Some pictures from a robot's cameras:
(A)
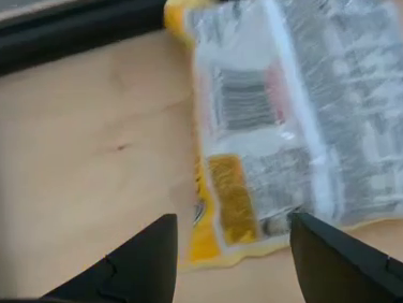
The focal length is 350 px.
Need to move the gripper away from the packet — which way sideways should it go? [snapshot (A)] left
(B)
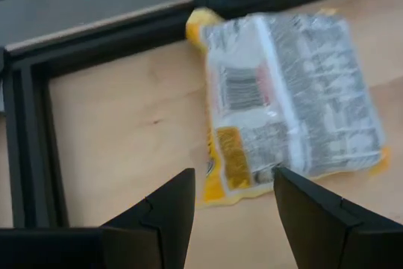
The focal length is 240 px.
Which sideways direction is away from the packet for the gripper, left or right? left
